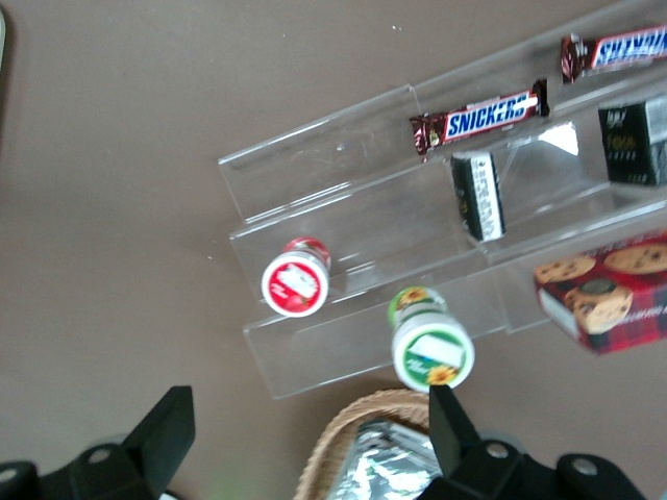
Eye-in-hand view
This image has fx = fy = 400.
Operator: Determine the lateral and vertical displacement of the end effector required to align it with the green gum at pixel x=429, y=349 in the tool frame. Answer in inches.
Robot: Right 2.9 in; down 1.2 in
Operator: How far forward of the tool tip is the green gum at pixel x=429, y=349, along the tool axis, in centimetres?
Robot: 12.1 cm
